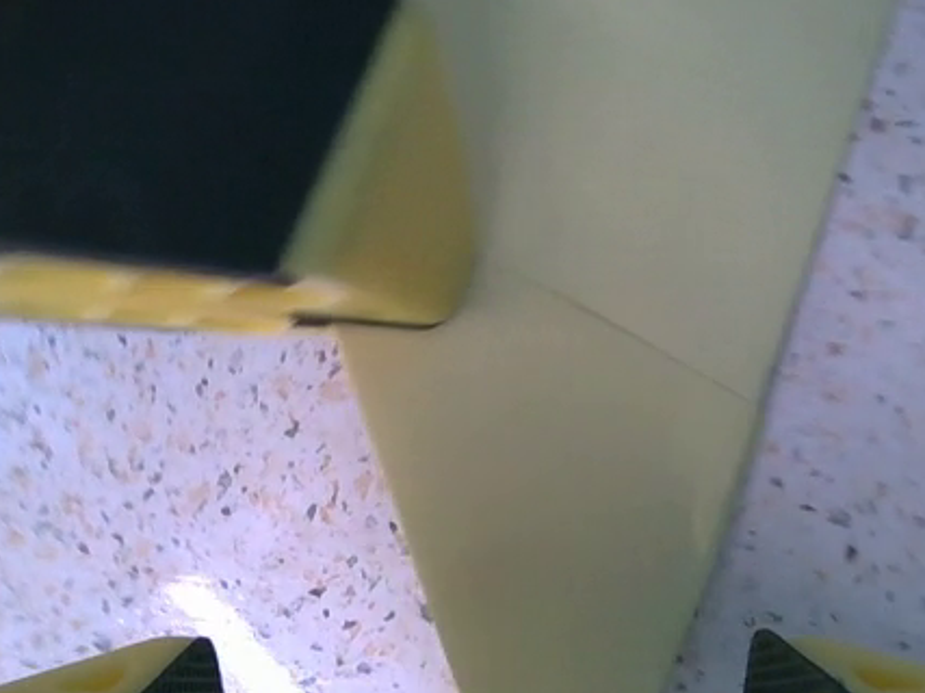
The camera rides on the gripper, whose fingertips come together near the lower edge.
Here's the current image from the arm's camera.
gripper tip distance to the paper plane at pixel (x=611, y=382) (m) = 0.066
